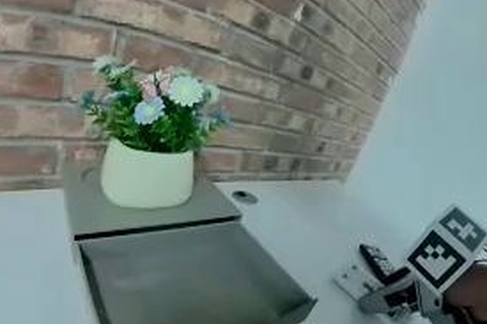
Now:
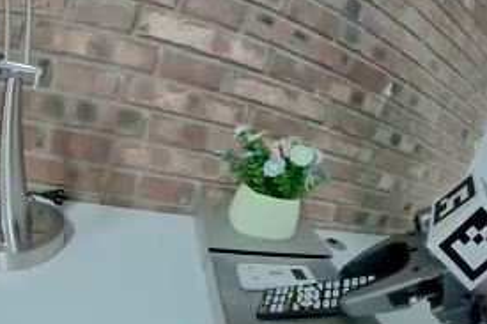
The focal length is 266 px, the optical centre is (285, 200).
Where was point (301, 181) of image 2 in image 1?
[192, 127]
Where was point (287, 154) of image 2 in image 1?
[166, 92]
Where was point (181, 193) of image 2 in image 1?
[40, 161]
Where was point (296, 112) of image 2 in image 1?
[182, 37]
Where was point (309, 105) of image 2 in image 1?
[198, 28]
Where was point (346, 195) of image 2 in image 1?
[253, 140]
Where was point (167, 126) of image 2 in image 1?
[7, 72]
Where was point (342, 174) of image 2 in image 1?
[246, 115]
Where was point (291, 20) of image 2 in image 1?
out of view
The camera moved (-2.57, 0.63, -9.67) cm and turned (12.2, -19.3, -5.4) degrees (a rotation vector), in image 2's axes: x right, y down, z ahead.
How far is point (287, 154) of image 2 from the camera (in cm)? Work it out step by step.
Match in image 1: (166, 92)
Lens distortion: too large to triangulate
Depth by eye ≈ 41.3 cm
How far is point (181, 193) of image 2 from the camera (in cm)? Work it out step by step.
Match in image 1: (40, 161)
Lens distortion: too large to triangulate
Depth by eye ≈ 52.5 cm
